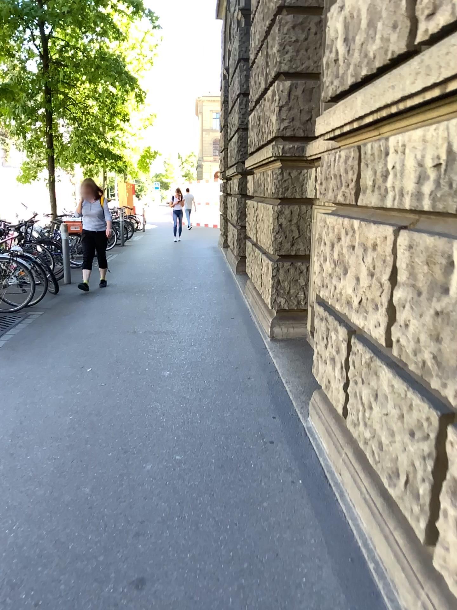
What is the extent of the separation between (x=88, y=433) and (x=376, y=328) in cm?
188

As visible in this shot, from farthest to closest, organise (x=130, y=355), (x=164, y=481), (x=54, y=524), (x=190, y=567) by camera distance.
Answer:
(x=130, y=355), (x=164, y=481), (x=54, y=524), (x=190, y=567)

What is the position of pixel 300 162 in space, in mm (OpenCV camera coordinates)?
(575, -1151, 4145)

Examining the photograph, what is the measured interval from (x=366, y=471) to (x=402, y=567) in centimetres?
44

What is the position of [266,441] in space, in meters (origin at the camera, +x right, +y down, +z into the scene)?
(0.21, 0.79, 2.91)

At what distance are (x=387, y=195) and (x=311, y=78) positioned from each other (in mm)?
2611

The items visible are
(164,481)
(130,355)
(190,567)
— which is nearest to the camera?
(190,567)

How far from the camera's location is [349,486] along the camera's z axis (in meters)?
2.29

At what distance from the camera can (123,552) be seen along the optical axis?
2.02 metres

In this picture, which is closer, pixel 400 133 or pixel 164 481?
pixel 400 133

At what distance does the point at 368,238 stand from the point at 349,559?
4.15ft

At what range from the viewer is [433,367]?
1.49 metres

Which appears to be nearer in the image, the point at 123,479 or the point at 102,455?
the point at 123,479

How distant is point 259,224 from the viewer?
487 centimetres

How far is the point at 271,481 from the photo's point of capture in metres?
2.50

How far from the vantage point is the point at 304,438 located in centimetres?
292

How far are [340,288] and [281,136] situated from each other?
88.4 inches

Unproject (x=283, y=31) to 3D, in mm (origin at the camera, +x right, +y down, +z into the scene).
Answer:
(451, -2281, 4258)

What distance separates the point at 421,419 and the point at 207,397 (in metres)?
2.12

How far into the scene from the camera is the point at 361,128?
2279 millimetres

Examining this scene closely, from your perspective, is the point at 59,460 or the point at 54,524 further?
the point at 59,460

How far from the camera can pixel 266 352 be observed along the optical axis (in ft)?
14.5

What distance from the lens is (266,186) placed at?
459 cm
